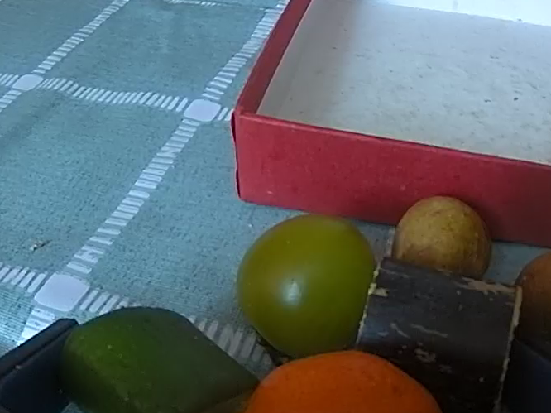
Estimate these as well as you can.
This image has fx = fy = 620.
If a hook dragged the yellow-green fruit at x=440, y=232 horizontally until it lined up with the picture's centre, would it move left or right? -> left
If this picture were rotated 180 degrees, would the yellow-green fruit at x=440, y=232 end up to the right or left of the smooth green round fruit at x=307, y=274? -> left
